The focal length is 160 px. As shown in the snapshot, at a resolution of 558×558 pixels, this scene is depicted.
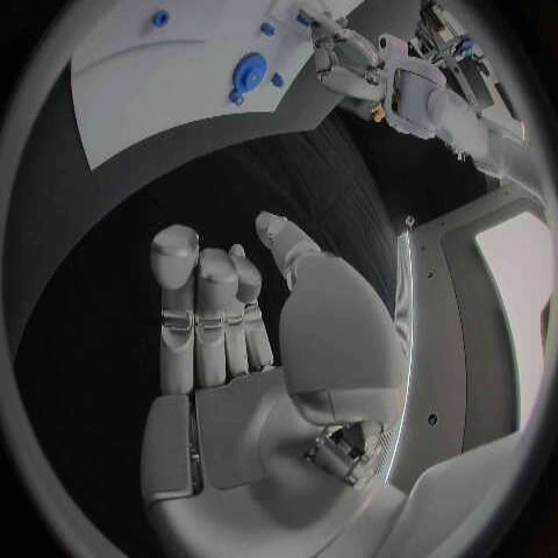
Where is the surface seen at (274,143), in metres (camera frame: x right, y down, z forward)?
(0.005, -0.723, 0.901)

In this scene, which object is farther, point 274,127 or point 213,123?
point 274,127

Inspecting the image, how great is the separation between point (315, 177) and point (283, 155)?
0.991 ft

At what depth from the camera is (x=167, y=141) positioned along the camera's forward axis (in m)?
0.178

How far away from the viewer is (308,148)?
1116 millimetres

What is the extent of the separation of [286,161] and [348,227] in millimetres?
674

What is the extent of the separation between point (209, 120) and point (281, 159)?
81.7 cm

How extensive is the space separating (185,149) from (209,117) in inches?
2.56

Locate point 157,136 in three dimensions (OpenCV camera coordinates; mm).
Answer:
(-171, -167, 154)

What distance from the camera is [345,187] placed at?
134.3cm

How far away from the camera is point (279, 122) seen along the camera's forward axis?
1.265 ft

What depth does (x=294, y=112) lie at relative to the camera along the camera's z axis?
0.380 meters

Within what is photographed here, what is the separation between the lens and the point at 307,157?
107.8 cm

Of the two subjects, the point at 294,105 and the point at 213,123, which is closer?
the point at 213,123

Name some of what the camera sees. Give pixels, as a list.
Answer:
- board [174, 81]

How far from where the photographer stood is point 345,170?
1443mm

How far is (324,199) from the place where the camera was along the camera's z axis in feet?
3.573
